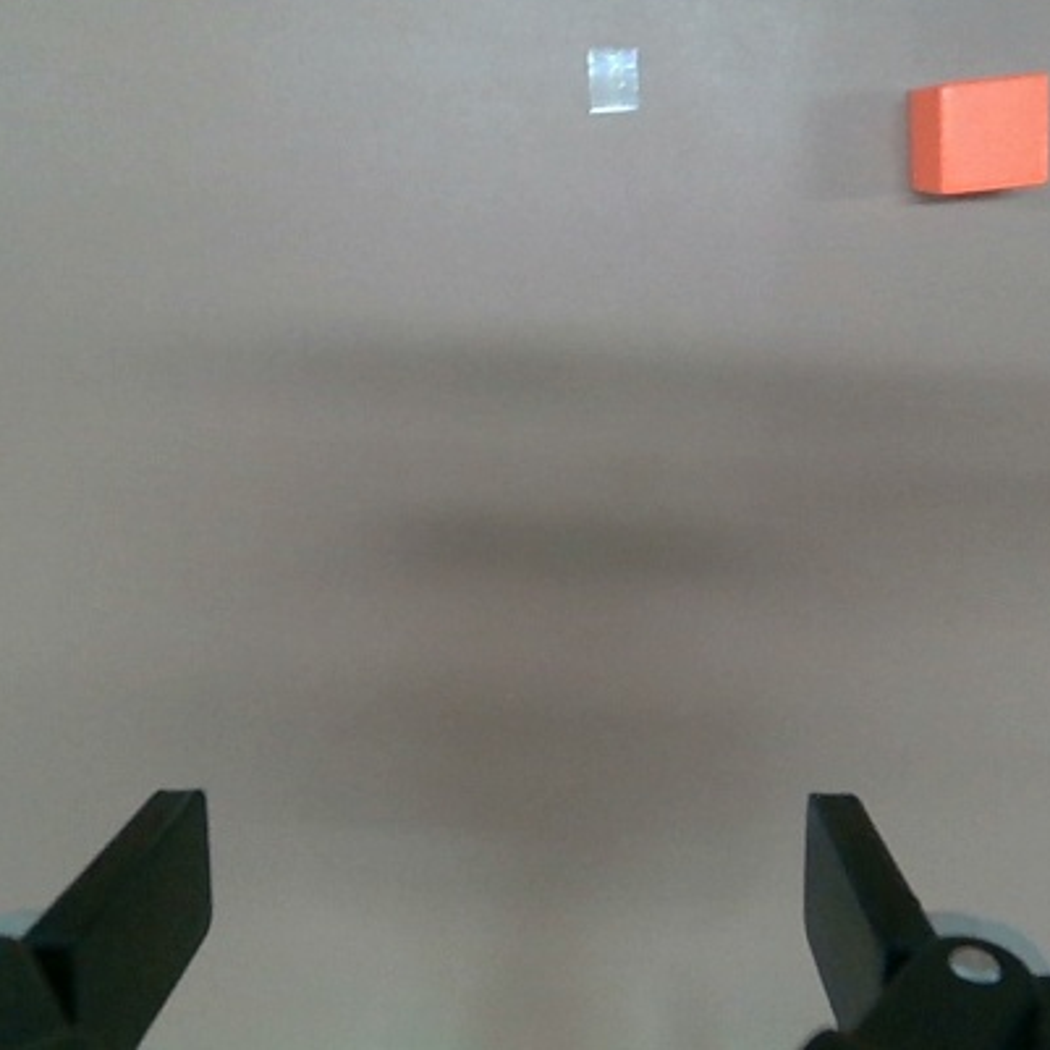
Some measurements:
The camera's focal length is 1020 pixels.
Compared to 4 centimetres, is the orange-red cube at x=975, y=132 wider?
yep
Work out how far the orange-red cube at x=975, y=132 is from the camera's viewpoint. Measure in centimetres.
about 46.4 centimetres
